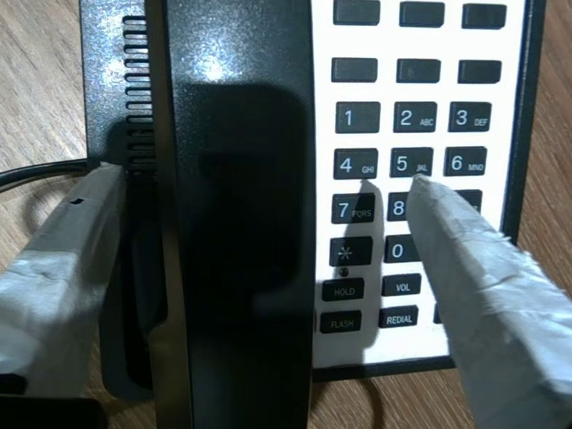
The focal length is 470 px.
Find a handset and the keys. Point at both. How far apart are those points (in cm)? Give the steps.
Handset: pixel (233, 180), depth ≈ 11.1 cm
Keys: pixel (399, 158), depth ≈ 14.3 cm
Gap in the image plane ≈ 5.2 cm
Depth gap = 14.3 - 11.1 = 3.2 cm
Straight-line distance = √(gap in the image plane² + depth gap²) = √(5.2² + 3.2²) = 6.1 cm
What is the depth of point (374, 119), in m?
0.14
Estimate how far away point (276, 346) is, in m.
0.12
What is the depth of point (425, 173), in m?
0.14
